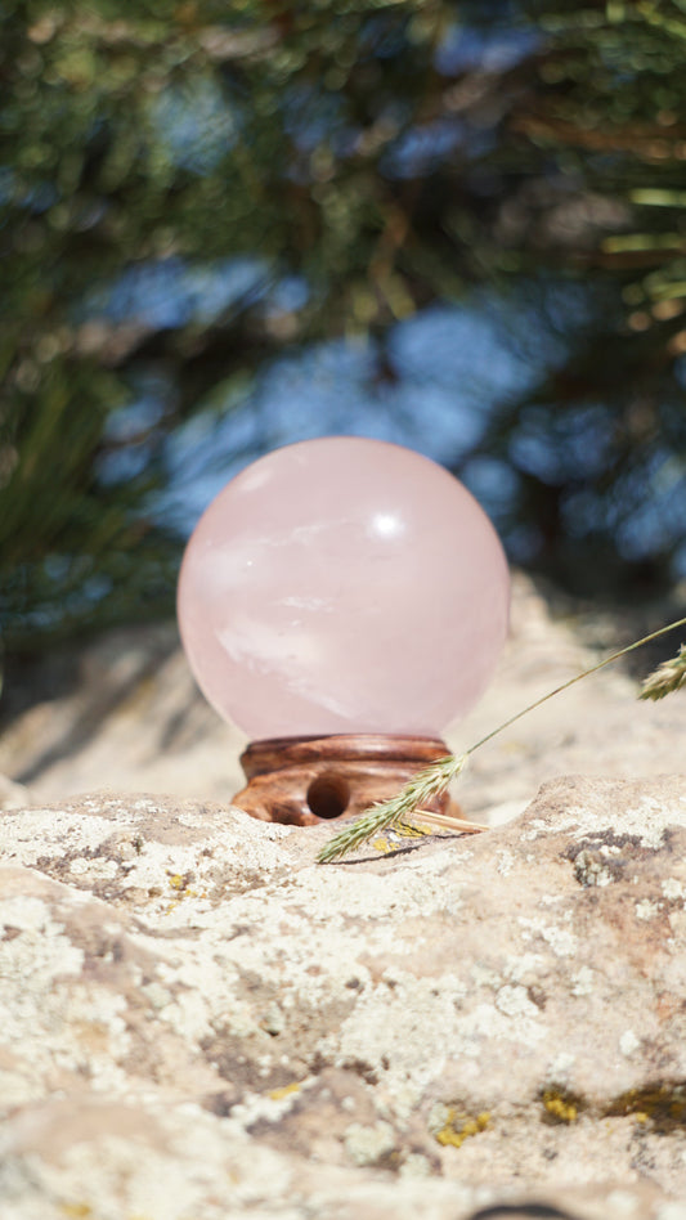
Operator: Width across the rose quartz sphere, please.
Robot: I'd estimate 7.5 cm.
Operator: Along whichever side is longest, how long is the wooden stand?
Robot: My estimate is 5.0 cm.
